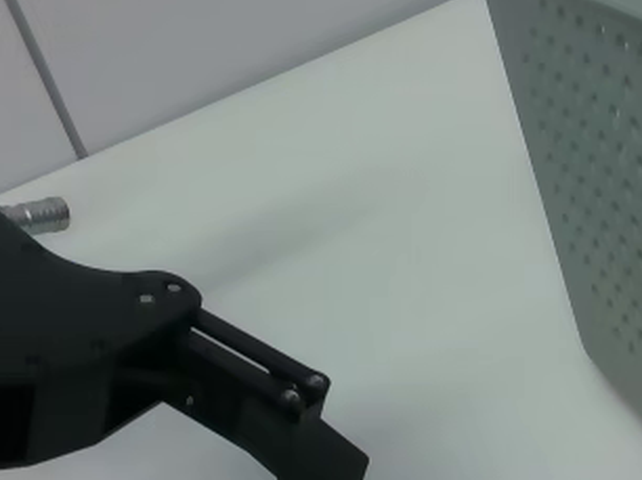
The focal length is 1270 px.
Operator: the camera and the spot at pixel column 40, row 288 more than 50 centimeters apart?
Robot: No
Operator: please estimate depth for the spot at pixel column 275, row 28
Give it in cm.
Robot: 75.5 centimeters
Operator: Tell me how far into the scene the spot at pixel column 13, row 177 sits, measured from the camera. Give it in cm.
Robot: 73.6 centimeters
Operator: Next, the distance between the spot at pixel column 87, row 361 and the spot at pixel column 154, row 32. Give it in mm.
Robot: 502 millimeters
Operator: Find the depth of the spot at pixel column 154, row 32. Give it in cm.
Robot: 73.2 centimeters
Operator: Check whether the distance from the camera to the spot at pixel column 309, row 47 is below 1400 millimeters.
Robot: Yes
